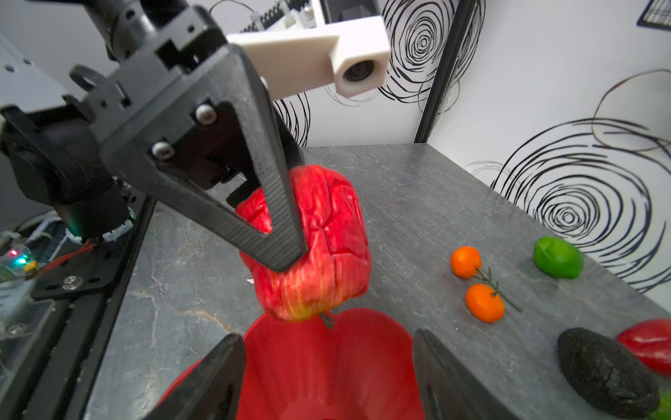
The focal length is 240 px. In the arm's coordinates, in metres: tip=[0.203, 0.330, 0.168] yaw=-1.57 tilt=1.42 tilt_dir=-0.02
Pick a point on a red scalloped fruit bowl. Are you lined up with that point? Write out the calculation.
Red scalloped fruit bowl: at (318, 372)
Where the gripper would land if lowered vertically: below the image
Offset right in the image ≈ 0.011 m
Offset up in the image ≈ 0.048 m
Image right, in the arm's axes = (cos(yaw), sin(yaw)) = (cos(-1.57), sin(-1.57)) = (0.001, -1.000)
Image up, in the arm's axes = (-sin(yaw), cos(yaw)) = (1.000, 0.001)
Move = offset right * image right + offset up * image up = 0.011 * (0.001, -1.000) + 0.048 * (1.000, 0.001) = (0.048, -0.011) m
Goal = tip + move = (0.203, 0.330) + (0.048, -0.011) = (0.251, 0.319) m
Length of the move = sqrt(0.048^2 + (-0.011)^2) = 0.049 m
Lined up (within 0.02 m)? 0.049 >= 0.02, so no
